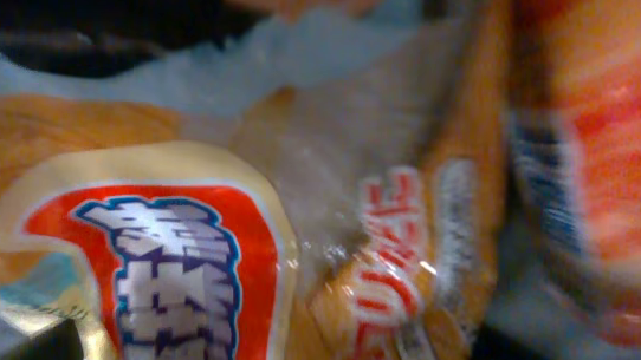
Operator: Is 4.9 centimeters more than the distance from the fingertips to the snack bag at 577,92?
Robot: no
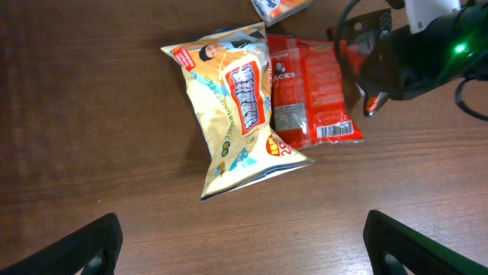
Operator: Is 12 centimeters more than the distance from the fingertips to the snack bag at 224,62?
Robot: no
